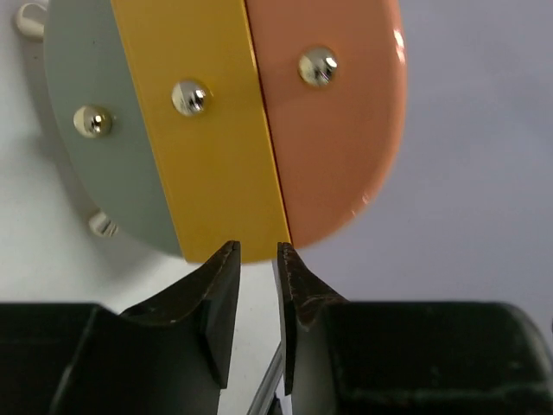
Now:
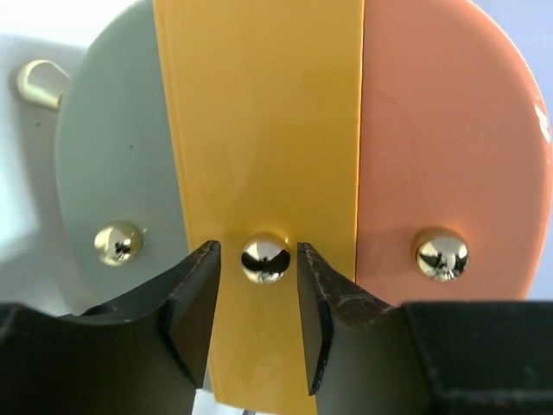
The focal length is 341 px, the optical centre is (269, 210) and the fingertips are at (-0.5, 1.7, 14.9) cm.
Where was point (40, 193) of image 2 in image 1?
[40, 108]
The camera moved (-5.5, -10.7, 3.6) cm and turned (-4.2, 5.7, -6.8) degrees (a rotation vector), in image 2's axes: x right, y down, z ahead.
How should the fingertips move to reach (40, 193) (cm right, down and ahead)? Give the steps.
In image 1: (40, 108)
Lens distortion: small
With the camera's turn undone = (40, 108) rotated by (4.2, -5.7, 6.8) degrees = (-4, 39)
Disparity in y = 39 - 193 = -154 px
Pixels from centre = 39 - 210 = -171 px
Depth = (focal length * move down - pixels from centre * move ahead) / disparity = (341 * (-10.7) - (-171) * 3.6) / (-154) = (-3648.7 - (-615.6)) / (-154) = -3033.1 / (-154) = 19.7 cm
Right of the camera ≈ -13.5 cm
Down from the camera ≈ -1.0 cm
Offset = (right, down, depth) - fingertips = (-13.5, -1.0, 19.7) - (-0.5, 1.7, 14.9) = (-13.0, -2.7, 4.8) cm
Is that point where the fingertips would close? no
